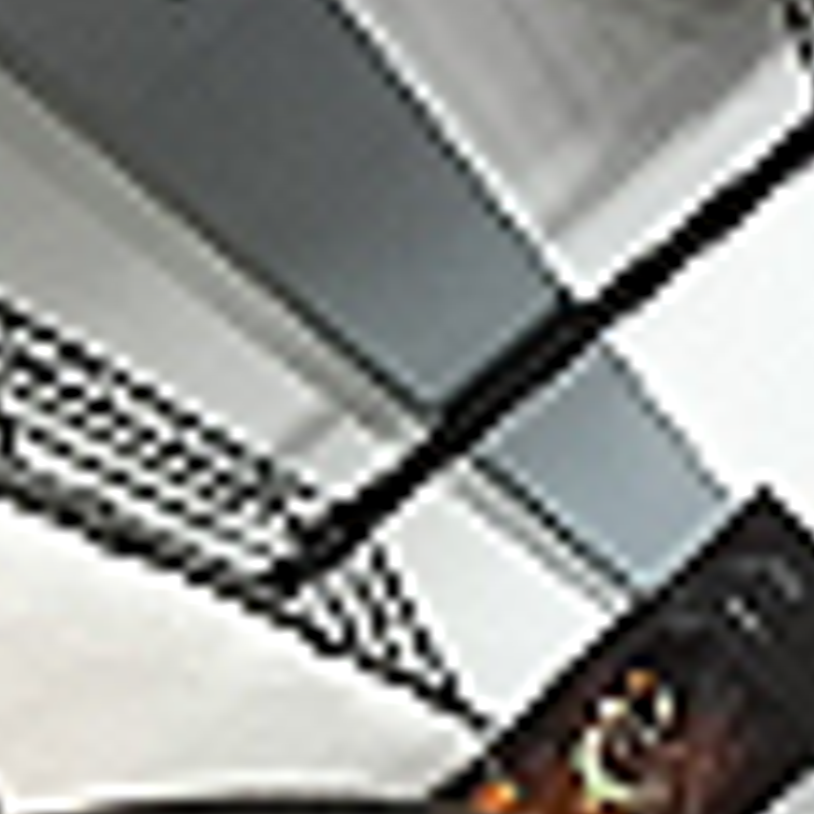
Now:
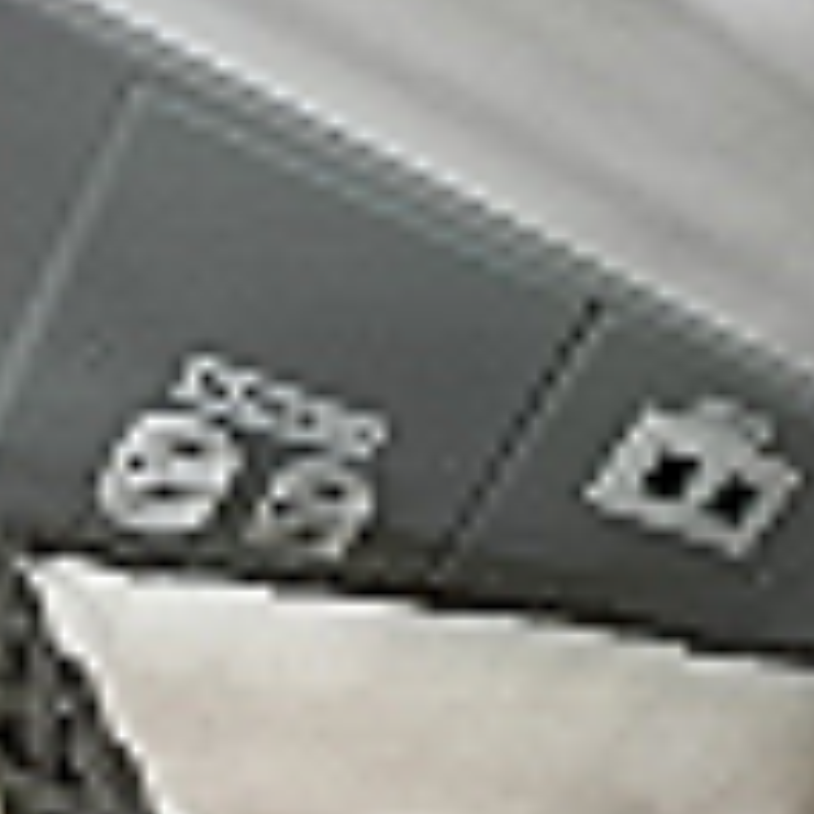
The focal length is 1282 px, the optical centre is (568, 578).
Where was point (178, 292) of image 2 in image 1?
out of view
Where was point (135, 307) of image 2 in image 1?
out of view
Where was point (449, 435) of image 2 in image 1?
out of view
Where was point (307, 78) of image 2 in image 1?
out of view
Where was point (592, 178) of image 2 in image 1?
out of view
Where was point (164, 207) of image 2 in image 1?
out of view
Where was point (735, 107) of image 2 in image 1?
out of view
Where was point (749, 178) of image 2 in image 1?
out of view
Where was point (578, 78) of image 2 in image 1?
out of view
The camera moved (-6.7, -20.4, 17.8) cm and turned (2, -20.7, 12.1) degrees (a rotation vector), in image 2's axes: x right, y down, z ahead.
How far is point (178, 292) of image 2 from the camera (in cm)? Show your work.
Same point in image 1: out of view, so can't triangulate
Depth by eye: about 28.6 cm
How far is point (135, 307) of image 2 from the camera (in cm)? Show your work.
Same point in image 1: out of view, so can't triangulate
Depth by eye: about 28.3 cm
